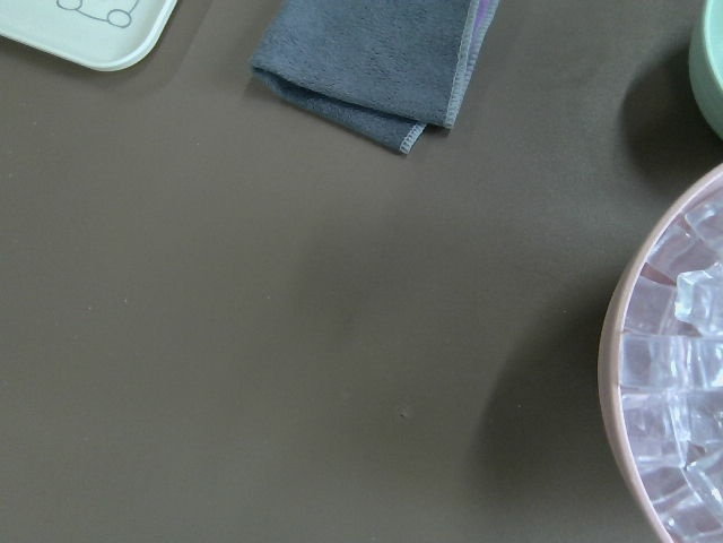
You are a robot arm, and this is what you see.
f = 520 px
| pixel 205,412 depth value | 30.1 cm |
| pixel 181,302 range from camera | 31.4 cm |
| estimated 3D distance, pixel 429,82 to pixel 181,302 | 19.8 cm |
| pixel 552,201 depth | 29.9 cm |
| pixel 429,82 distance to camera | 30.8 cm |
